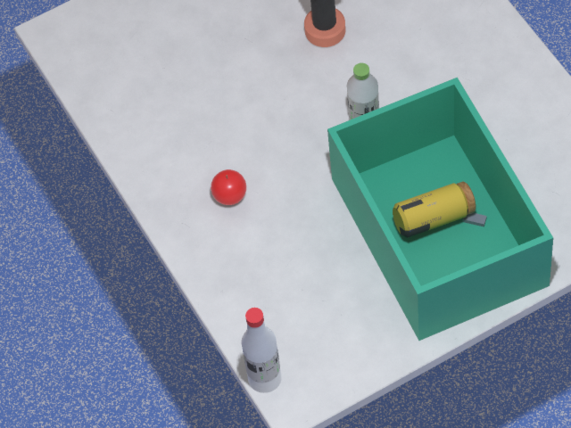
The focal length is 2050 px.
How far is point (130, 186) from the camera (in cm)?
387.2
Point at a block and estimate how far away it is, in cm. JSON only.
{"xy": [475, 219], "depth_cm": 376.7}
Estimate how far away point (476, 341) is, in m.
3.672
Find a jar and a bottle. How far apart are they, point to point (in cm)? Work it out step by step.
Jar: pixel (434, 209), depth ~ 371.0 cm
Bottle: pixel (362, 92), depth ~ 379.4 cm
Gap across the image ~ 25.0 cm
Depth gap = 379.4 - 371.0 = 8.4 cm
Straight-line distance = sqrt(gap across the image**2 + depth gap**2) = sqrt(25.0**2 + 8.4**2) = 26.4 cm
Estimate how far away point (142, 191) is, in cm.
386.5
